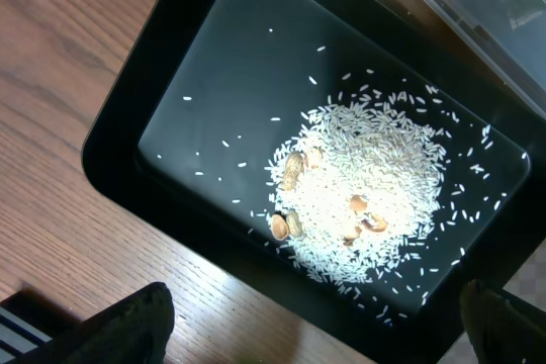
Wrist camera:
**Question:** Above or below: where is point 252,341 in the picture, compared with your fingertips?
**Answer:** In the picture, point 252,341 is below the fingertips.

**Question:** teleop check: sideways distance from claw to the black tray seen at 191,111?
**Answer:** Probably 8.7 cm to the left.

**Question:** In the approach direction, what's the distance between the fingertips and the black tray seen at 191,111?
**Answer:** 16.1 cm or so.

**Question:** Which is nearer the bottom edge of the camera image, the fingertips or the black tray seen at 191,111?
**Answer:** The fingertips are nearer the bottom of the camera image than the black tray seen at 191,111.

